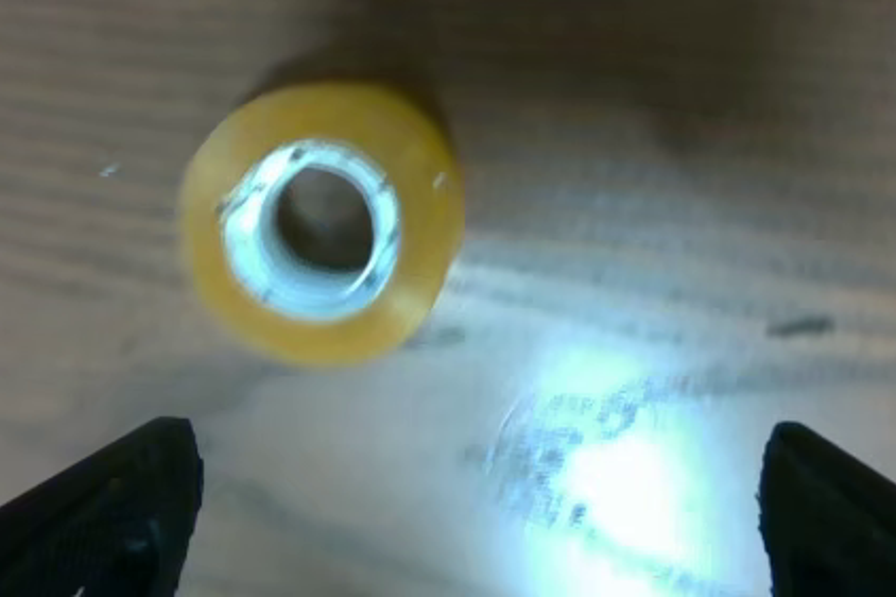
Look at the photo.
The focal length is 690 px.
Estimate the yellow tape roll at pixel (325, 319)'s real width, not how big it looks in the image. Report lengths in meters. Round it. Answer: 0.06 m
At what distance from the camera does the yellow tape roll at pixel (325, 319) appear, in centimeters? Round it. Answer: 14 cm
